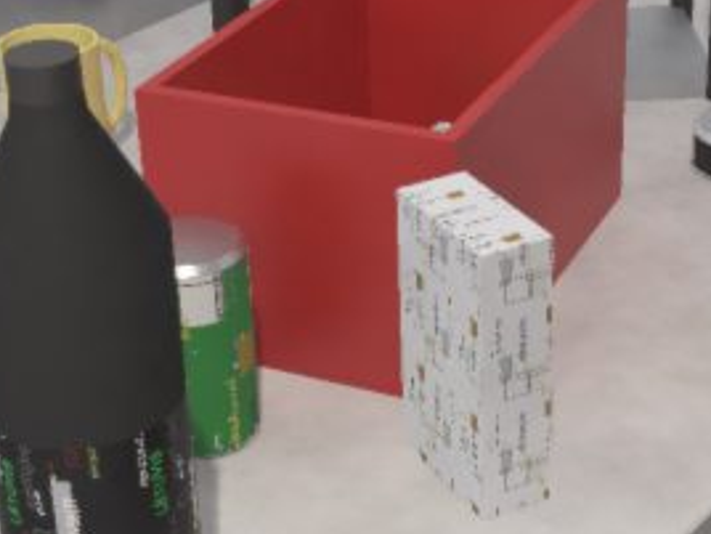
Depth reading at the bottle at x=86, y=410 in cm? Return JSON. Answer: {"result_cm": 73.0}
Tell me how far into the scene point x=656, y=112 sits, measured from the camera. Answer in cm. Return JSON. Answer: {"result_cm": 139.5}
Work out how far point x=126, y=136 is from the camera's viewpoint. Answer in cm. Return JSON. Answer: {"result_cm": 139.1}
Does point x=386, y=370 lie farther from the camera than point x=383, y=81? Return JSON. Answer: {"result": false}
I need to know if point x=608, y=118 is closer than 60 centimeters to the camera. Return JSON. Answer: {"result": false}
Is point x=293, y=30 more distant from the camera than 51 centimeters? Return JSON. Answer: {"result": true}
